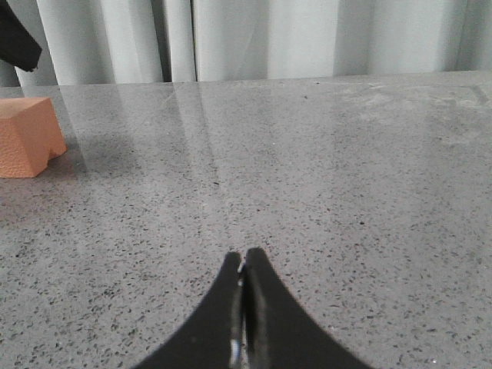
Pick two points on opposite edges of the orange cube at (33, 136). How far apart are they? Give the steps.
Actual size ≈ 7.8 cm
Edge pixels: (33, 98), (33, 176)
Apparent size = 176 - 98 = 78 px
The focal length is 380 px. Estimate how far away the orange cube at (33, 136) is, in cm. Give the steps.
Depth = focal length · actual size / apparent size = 380 · 7.8 / 78 = 38.0 cm
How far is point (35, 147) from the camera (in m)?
0.359
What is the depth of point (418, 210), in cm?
27.3
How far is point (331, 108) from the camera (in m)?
0.485
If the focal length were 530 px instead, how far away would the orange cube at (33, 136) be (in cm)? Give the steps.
Depth = focal length · actual size / apparent size = 530 · 7.8 / 78 = 53.0 cm
